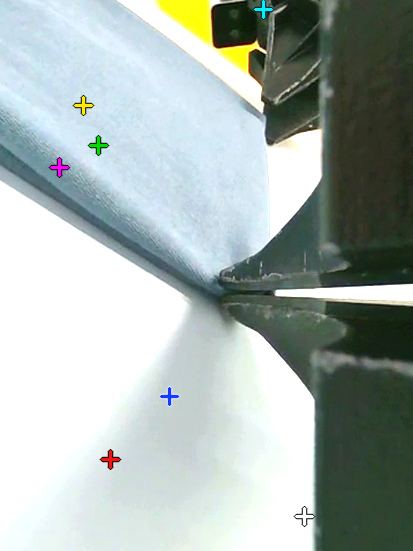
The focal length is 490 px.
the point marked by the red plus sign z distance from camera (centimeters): 9.0
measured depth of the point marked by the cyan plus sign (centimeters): 39.3
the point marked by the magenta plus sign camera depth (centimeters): 14.8
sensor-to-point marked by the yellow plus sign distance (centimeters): 19.3
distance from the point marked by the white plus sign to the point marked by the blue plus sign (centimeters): 4.1
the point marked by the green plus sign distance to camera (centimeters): 17.4
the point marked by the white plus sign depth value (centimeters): 10.9
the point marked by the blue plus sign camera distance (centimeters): 11.1
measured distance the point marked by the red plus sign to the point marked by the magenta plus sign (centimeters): 9.4
